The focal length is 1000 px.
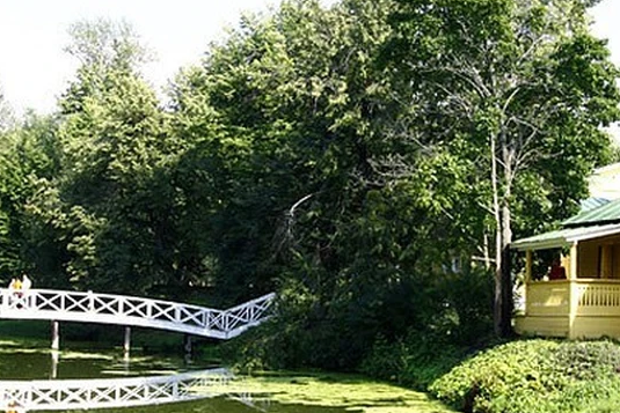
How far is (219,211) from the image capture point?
34122mm

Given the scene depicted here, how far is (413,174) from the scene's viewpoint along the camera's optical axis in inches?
924

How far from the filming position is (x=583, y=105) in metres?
21.5

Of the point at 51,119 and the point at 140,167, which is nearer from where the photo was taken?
the point at 140,167

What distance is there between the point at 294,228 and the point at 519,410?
606 inches

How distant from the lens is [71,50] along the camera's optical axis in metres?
56.8

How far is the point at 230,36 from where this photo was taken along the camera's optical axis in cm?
4102

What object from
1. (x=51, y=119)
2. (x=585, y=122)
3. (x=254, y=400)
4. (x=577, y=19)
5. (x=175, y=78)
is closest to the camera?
(x=254, y=400)

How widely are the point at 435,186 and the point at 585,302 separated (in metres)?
4.13

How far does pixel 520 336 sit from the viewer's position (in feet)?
69.7

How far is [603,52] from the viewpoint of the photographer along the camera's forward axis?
2082 centimetres

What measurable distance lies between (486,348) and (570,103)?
569 cm

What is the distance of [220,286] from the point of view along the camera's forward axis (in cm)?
3349

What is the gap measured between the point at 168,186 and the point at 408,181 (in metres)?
14.0

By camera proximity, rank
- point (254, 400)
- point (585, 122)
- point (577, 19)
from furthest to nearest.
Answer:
point (577, 19), point (585, 122), point (254, 400)

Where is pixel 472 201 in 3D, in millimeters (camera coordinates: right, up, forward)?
(3471, 100, 21304)

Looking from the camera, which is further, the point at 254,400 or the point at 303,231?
the point at 303,231

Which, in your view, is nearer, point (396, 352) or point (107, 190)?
point (396, 352)

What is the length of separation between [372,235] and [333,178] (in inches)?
143

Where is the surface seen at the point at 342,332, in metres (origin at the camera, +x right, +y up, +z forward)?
(0.83, -3.22, 25.54)

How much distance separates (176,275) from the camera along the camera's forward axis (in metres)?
38.3

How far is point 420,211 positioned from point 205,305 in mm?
12369

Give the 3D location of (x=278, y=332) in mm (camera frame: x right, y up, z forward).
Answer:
(-807, -3282, 26133)
